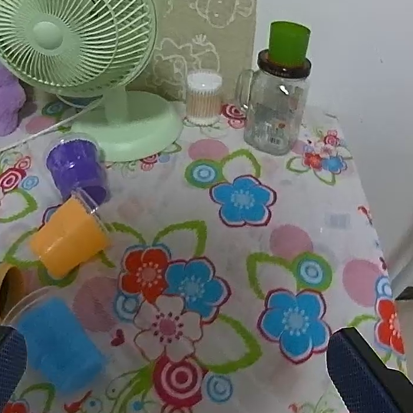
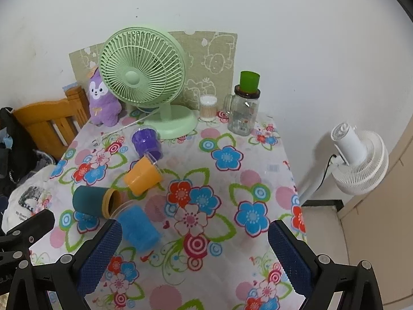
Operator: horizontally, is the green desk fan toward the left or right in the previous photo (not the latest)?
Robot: left
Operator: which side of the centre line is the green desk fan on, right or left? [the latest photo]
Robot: left
